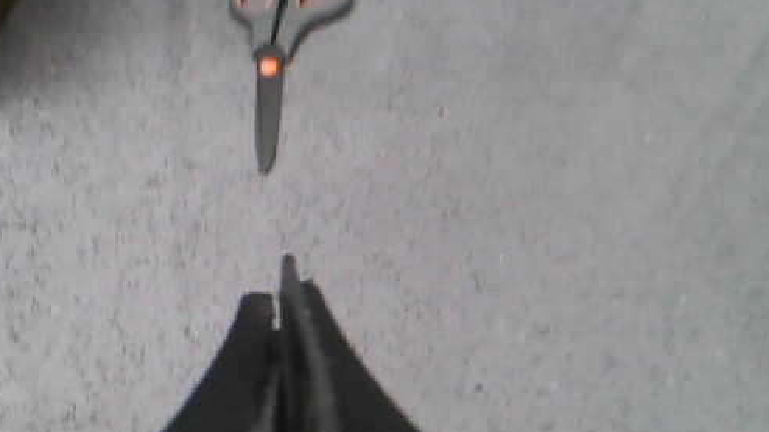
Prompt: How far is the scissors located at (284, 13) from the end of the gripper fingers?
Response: The gap is 388 mm.

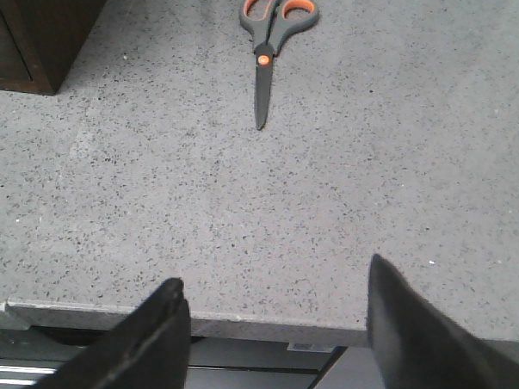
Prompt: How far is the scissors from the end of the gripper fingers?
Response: The gap is 356 mm.

